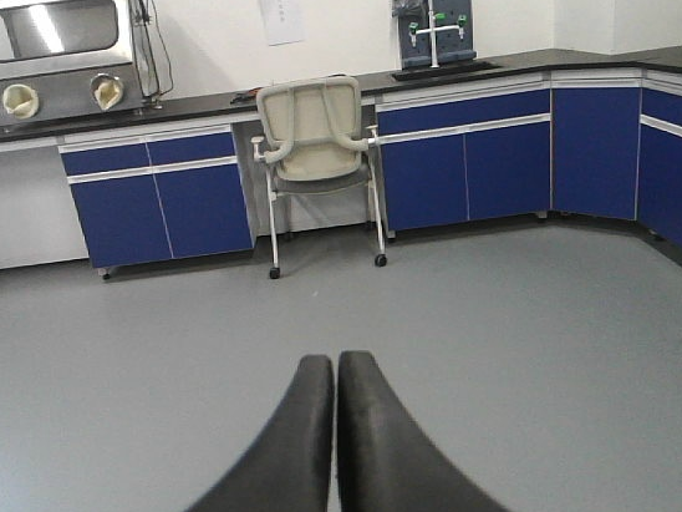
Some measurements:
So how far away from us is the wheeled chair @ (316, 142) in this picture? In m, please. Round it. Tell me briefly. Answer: Roughly 2.6 m from the viewpoint.
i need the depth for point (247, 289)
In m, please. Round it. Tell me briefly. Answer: Depth: 2.6 m.
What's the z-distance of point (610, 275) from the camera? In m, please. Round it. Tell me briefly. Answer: About 2.4 m.
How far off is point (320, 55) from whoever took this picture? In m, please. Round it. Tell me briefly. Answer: Close to 3.3 m.
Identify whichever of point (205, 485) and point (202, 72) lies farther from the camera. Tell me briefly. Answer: point (202, 72)
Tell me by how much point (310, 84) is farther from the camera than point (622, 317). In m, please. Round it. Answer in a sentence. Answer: Point (310, 84) is farther by 0.4 m.
